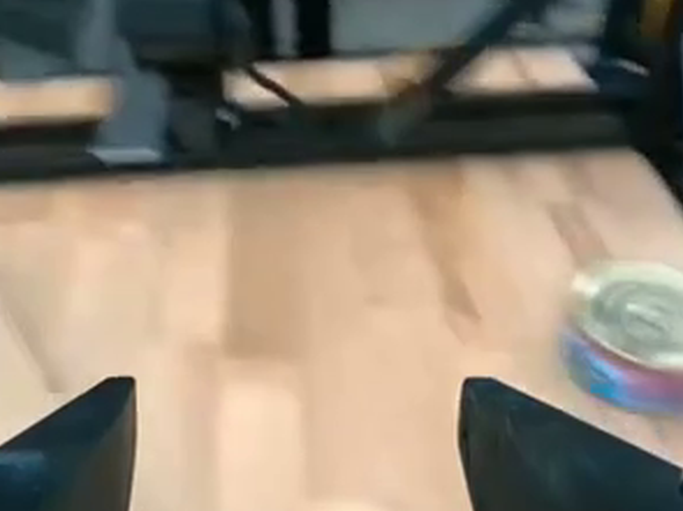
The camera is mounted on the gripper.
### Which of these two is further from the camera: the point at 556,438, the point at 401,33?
The point at 401,33

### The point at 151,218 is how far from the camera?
0.556 m

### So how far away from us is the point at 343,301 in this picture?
0.493 m

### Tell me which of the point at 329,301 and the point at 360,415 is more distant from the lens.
The point at 329,301

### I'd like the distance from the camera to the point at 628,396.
0.421 m

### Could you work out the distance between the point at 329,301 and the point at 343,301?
0.009 m

